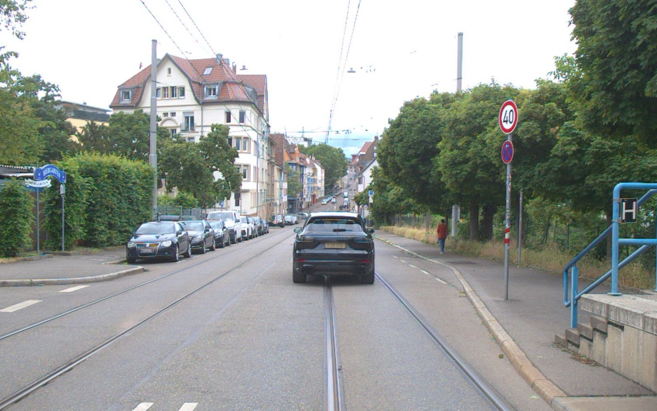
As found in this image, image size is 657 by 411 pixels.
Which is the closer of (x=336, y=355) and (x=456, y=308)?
(x=336, y=355)

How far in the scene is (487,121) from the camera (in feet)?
76.8

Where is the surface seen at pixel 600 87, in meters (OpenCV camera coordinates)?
(4.20, -1.73, 10.78)

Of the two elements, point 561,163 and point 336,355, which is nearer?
point 336,355

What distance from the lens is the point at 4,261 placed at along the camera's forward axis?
2083 centimetres

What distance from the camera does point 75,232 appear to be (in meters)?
26.2

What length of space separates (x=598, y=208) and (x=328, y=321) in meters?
10.8

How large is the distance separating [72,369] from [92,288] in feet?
27.2

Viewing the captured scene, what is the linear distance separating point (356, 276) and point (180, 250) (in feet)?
36.2

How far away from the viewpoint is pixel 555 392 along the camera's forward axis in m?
6.15

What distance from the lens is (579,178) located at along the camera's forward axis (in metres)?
17.0

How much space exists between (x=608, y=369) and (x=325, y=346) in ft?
10.9

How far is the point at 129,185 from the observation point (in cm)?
3262

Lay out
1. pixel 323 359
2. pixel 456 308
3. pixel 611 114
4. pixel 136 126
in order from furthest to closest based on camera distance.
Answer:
pixel 136 126 > pixel 456 308 > pixel 611 114 > pixel 323 359

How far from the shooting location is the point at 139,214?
34859 millimetres

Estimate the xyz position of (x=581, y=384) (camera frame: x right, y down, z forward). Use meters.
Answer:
(2.36, 1.59, 6.49)

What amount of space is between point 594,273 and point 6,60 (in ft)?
55.9

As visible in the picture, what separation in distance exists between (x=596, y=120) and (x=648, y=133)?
98cm

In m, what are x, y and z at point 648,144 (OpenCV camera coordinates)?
(5.72, -1.03, 12.45)

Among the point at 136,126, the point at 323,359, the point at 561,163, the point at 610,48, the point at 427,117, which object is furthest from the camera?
the point at 136,126

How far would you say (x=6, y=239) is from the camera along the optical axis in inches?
849

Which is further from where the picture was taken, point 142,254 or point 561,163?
point 142,254

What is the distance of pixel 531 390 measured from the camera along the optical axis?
6.64m
